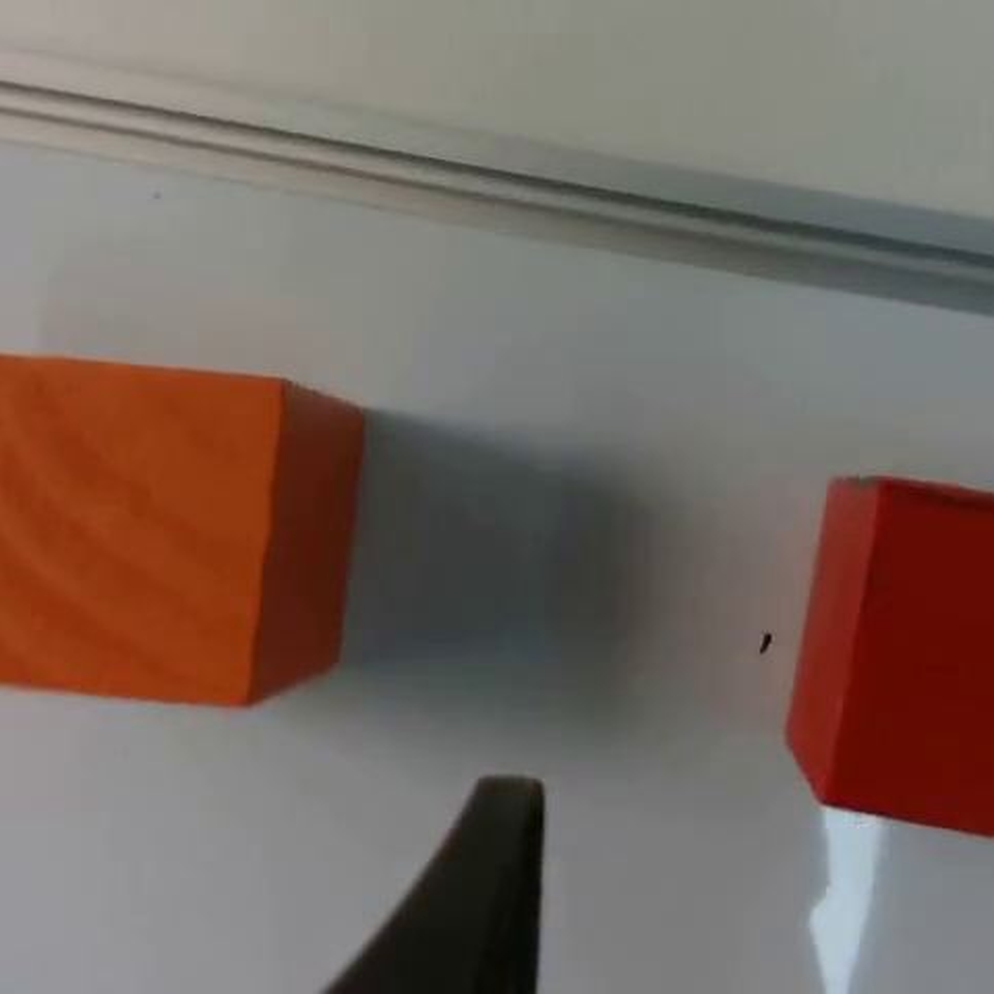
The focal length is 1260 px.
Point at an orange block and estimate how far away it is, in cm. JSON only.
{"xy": [150, 522], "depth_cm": 19.4}
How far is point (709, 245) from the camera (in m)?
0.24
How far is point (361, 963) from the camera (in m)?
0.08
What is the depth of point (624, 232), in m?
0.24
